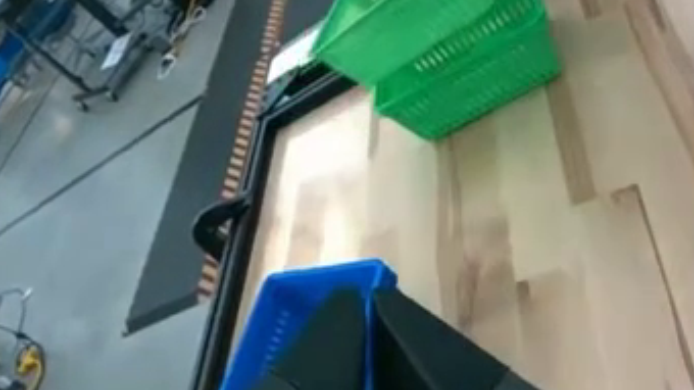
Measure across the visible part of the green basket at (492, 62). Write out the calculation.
Physical span ≈ 14.1 cm
Edges: (415, 133), (541, 5)
Span in pixels = sqrt((541 - 415)^2 + (133 - 5)^2) = 180 px
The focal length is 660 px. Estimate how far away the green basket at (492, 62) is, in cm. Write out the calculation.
Distance from the camera = focal length * physical span / span in pixels = 660 * 14.1 / 180 = 51.7 cm
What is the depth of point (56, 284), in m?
3.301
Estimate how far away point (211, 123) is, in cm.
321.3
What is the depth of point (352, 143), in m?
0.663
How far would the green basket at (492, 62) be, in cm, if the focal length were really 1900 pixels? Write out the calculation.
Distance from the camera = focal length * physical span / span in pixels = 1900 * 14.1 / 180 = 148.8 cm
